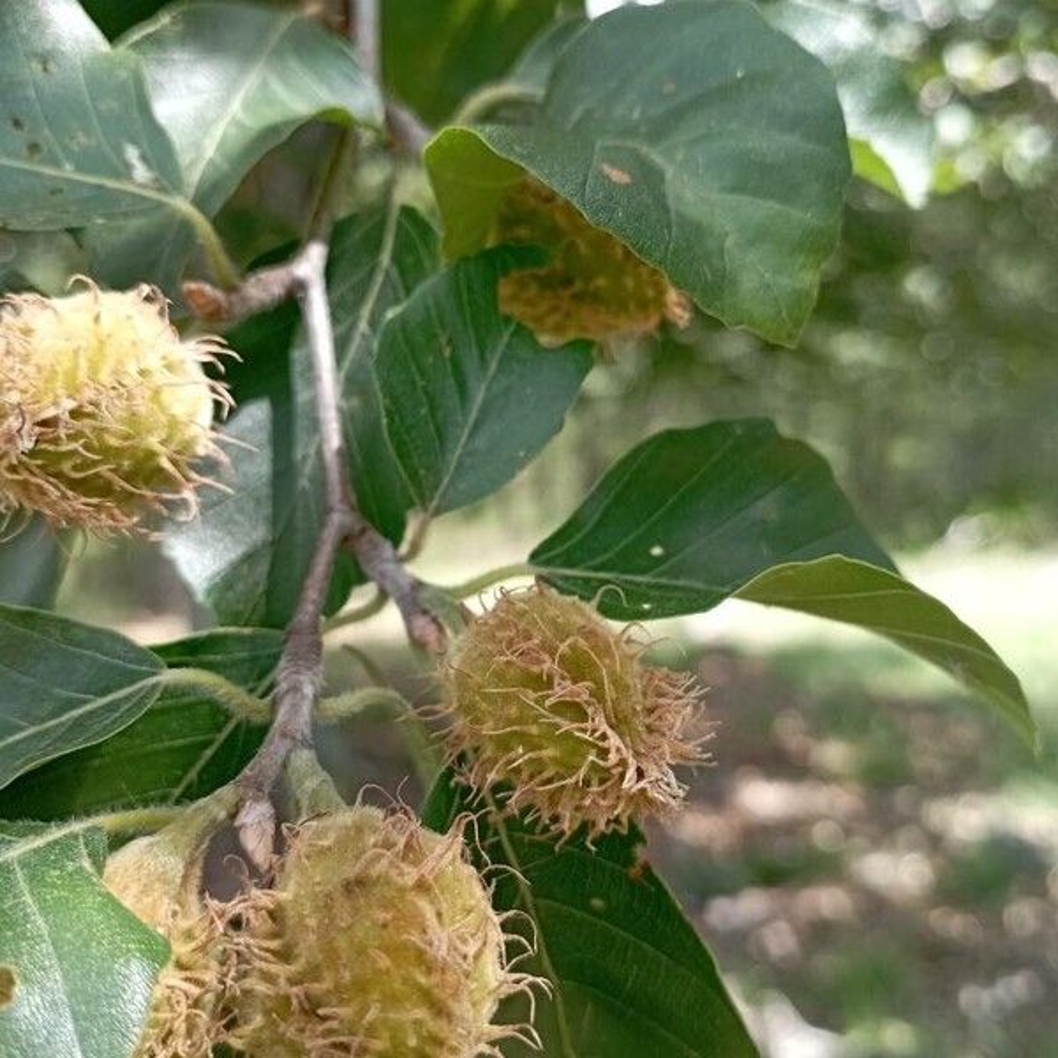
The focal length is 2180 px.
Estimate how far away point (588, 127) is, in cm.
20.2
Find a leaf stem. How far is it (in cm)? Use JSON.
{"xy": [221, 692], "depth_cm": 18.9}
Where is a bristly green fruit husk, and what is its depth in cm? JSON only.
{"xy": [371, 947], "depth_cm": 15.7}
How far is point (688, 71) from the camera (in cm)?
20.2
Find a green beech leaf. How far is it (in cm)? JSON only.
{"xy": [753, 547], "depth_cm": 20.9}
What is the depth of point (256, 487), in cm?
21.9
